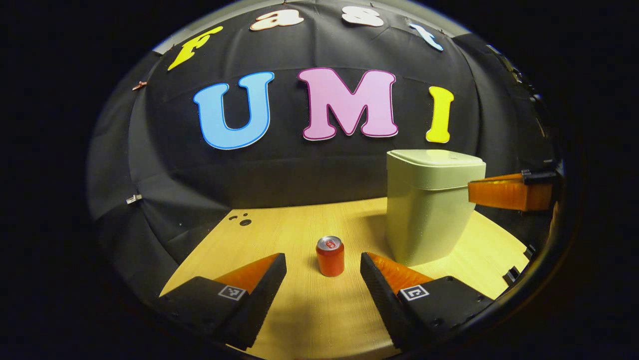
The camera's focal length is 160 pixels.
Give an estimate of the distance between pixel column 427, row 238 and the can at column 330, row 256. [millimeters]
209 millimeters
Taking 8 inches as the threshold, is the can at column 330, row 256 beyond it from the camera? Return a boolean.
true
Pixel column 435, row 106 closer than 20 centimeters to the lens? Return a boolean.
false
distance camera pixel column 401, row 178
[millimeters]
298 millimeters
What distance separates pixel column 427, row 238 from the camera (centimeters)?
26.4 centimeters
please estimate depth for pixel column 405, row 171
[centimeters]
27.1 centimeters
